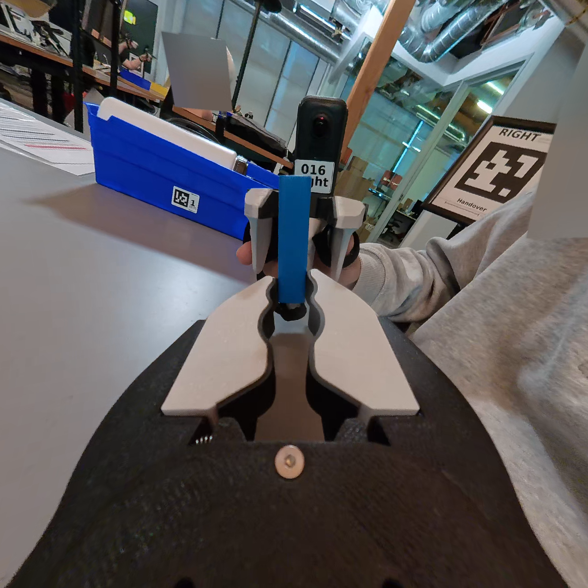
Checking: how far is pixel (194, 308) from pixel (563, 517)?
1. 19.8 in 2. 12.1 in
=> 2. 12.1 in
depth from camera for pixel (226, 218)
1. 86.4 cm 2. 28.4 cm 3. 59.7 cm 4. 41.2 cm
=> 4. 41.2 cm
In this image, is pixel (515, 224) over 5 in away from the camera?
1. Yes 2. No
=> 1. Yes
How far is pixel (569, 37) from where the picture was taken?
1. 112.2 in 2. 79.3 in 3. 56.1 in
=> 2. 79.3 in
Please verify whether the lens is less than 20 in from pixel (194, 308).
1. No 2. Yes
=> 2. Yes
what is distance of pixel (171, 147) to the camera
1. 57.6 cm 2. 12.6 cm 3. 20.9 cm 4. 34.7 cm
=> 4. 34.7 cm
